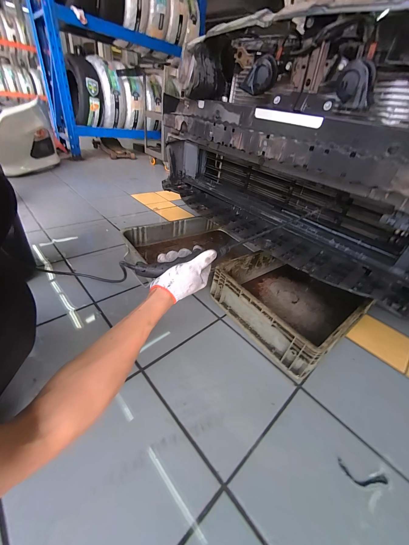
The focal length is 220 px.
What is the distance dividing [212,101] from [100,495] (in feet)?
3.552

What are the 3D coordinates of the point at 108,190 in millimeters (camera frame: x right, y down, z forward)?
(-728, -616, 1690)

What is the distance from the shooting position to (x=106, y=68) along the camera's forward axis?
203.3cm

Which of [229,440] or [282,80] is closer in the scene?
[229,440]

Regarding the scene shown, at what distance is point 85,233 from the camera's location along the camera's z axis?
44.39 inches

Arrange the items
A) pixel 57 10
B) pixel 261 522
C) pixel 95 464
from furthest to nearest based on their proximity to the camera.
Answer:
pixel 57 10 > pixel 95 464 > pixel 261 522

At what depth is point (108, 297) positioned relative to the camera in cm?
79.7

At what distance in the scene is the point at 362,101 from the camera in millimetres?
478

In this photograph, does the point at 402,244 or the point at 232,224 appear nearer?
the point at 402,244

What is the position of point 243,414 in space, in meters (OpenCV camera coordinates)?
(0.095, 0.346, 0.544)

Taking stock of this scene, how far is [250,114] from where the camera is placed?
644 millimetres

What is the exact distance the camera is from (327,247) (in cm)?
66.8

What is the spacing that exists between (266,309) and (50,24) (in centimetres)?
268.8

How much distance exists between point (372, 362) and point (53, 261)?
124.7 cm

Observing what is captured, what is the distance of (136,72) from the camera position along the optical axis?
6.718 ft

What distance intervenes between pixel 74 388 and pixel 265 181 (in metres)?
0.806

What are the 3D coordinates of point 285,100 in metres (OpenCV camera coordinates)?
(0.224, -0.476, 0.620)

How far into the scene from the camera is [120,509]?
401mm

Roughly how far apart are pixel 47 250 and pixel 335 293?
1257mm

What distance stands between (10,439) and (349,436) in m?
0.662

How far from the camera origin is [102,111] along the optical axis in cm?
209.9

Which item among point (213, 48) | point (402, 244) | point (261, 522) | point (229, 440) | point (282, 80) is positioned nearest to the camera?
point (261, 522)

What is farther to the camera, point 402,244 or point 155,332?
point 155,332
